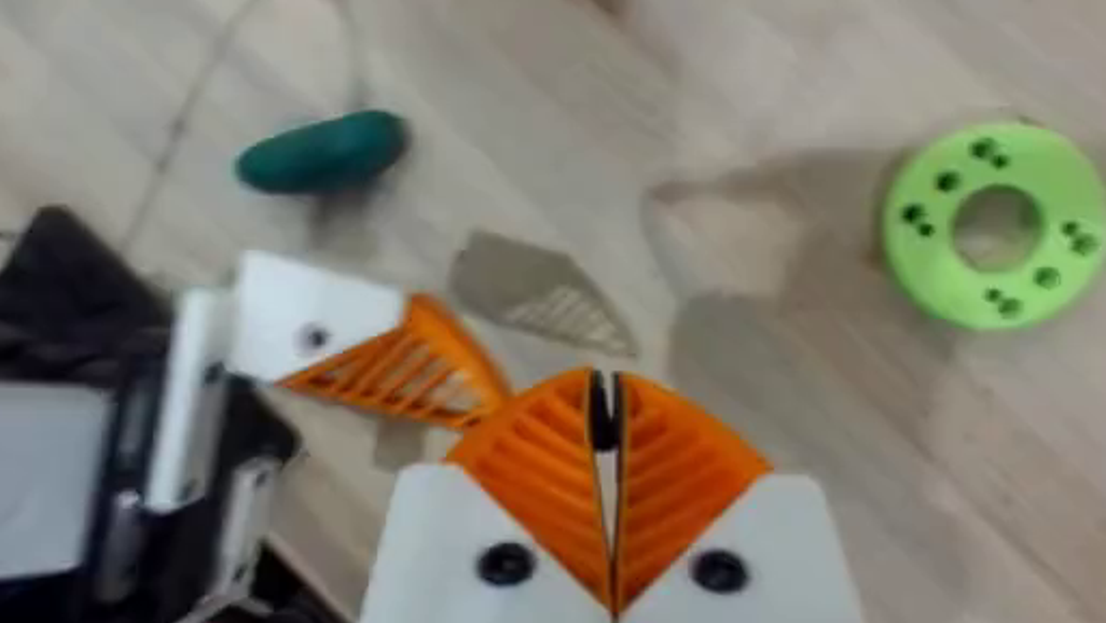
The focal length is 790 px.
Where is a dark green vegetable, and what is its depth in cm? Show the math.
Position in the image: (320, 151)
Endpoints: (242, 178), (407, 135)
Apparent size = √((407 - 242)² + (178 - 135)²) = 171 px
Actual size ≈ 8.6 cm
Distance from the camera = focal length × actual size / apparent size = 790 × 8.6 / 171 = 39.7 cm
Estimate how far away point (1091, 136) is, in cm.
33.9
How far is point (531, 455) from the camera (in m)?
0.17
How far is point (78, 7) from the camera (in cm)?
42.7
